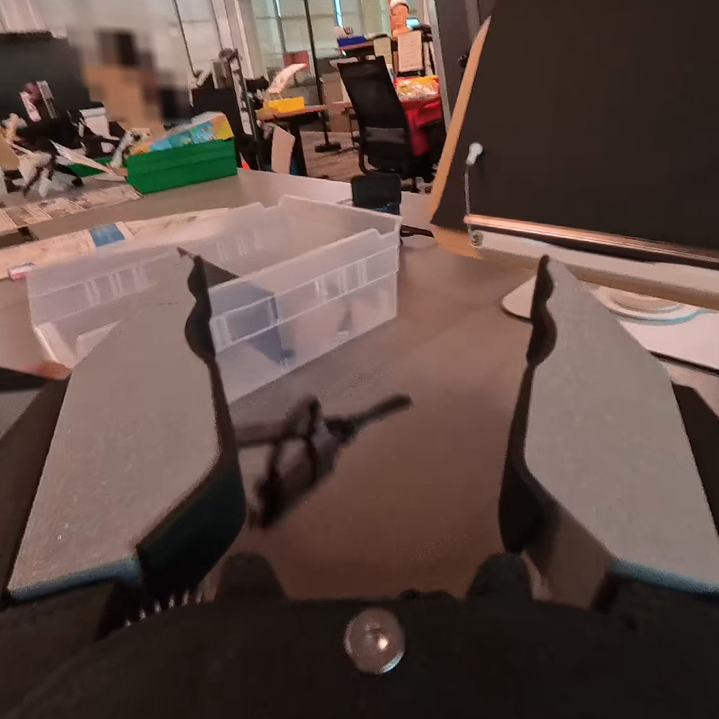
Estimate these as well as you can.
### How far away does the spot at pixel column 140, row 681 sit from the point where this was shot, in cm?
5.2

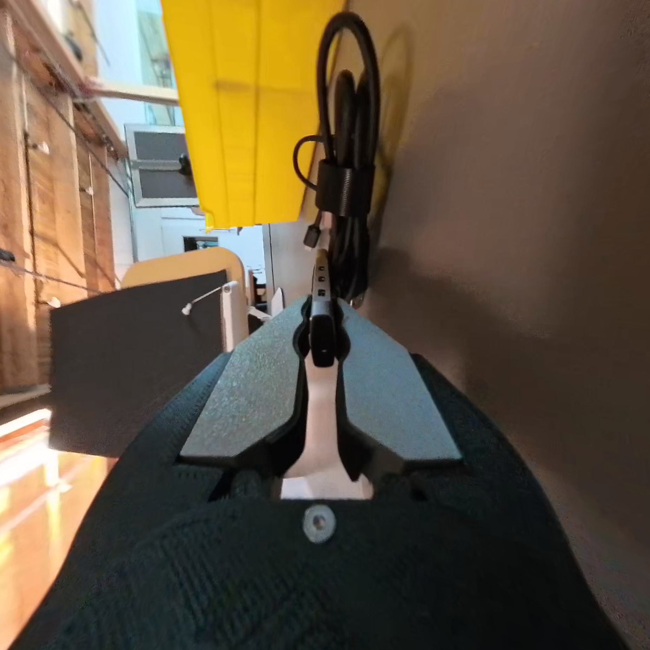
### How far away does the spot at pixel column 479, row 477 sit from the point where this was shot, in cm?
6.1

